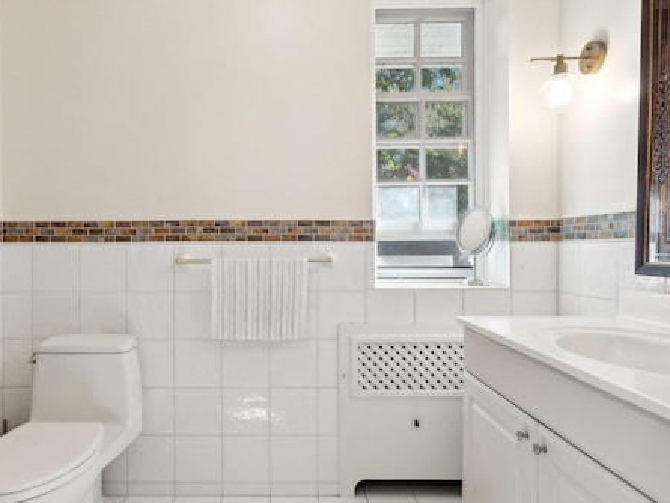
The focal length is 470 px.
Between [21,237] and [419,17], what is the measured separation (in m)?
2.08

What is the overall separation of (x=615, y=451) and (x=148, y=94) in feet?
6.37

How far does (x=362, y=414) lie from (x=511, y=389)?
0.83 metres

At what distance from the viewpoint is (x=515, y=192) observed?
210cm

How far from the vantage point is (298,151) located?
198cm

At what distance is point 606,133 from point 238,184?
1387 millimetres

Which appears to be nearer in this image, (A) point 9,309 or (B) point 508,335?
(B) point 508,335

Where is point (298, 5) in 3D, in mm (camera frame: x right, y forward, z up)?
(-157, 1977, 1031)

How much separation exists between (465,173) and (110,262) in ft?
5.54

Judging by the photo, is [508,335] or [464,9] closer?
[508,335]

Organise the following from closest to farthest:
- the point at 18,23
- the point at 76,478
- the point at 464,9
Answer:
the point at 76,478
the point at 18,23
the point at 464,9

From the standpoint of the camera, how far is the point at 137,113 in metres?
1.92

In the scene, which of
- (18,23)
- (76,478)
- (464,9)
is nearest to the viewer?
(76,478)

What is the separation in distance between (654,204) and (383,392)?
1149 millimetres

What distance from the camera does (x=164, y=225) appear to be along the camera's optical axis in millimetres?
1933

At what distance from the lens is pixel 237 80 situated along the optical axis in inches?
77.0

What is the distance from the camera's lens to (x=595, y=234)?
6.05 ft

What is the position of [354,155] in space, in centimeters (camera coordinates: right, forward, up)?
(8, 201, 40)

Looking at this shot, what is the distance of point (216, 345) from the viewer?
195 cm

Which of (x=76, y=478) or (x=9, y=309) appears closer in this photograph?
(x=76, y=478)

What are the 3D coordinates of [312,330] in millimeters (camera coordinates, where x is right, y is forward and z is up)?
(-101, 1995, -337)

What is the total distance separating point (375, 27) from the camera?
2.31m

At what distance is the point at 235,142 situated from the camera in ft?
6.43
